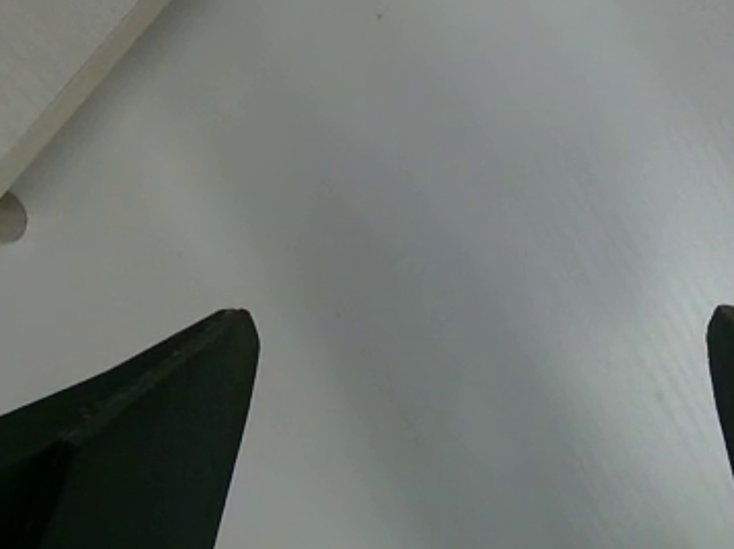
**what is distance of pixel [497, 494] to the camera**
34.7cm.

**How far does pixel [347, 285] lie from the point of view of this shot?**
35.4cm.

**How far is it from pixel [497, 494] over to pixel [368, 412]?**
6.6cm.

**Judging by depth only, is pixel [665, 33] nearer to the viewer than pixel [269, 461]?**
Yep.

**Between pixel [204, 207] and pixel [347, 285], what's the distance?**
7.4cm.

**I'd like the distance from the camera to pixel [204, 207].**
36.7cm.

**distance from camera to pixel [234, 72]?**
35.7cm.

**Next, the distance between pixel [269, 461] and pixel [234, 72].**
17.4cm.

